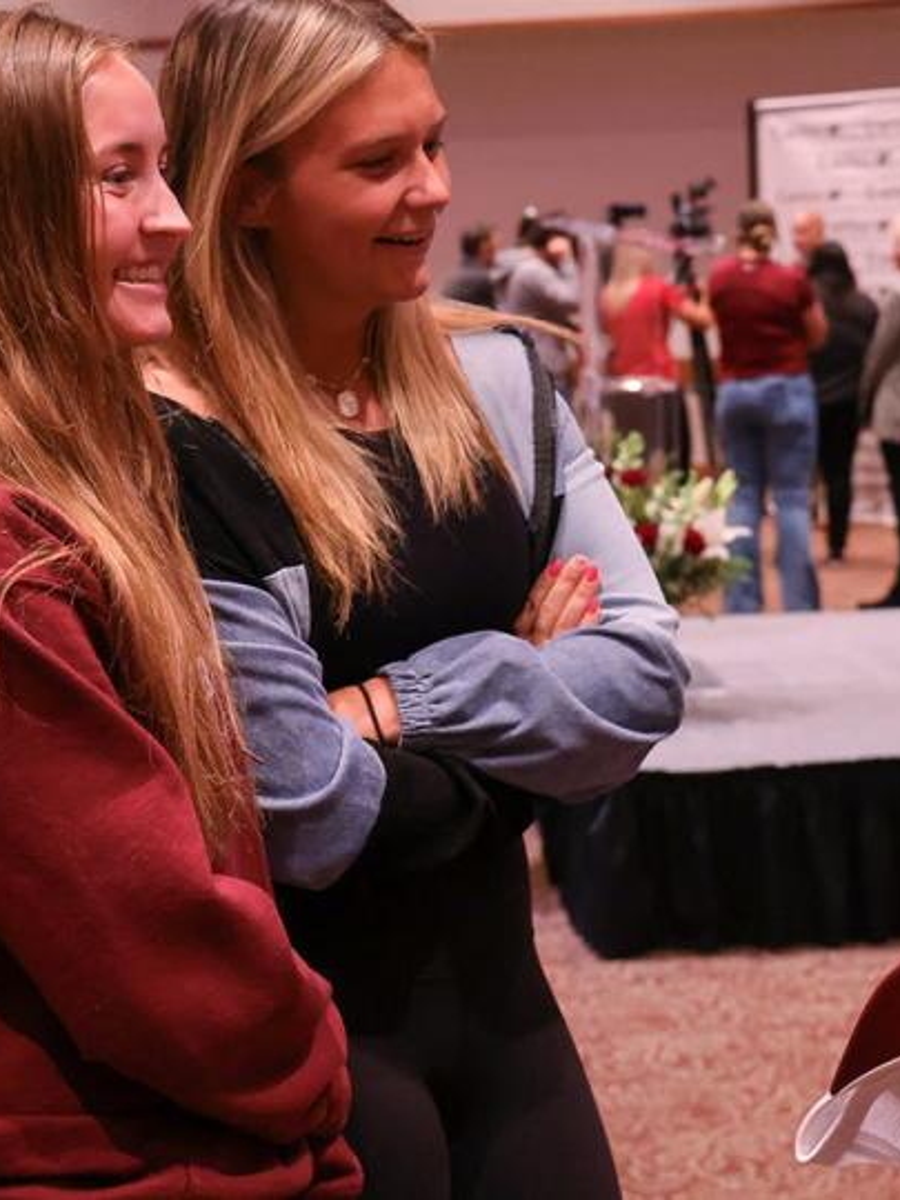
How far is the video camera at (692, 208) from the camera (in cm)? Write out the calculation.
Endpoints: (696, 179), (696, 241)
Physical size ~ 26.9 cm
Size in the image = 241 - 179 = 62 px
Focal length ~ 2340 px
Distance from the camera = focal length * physical size / size in the image = 2340 * 26.9 / 62 = 1015.3 cm
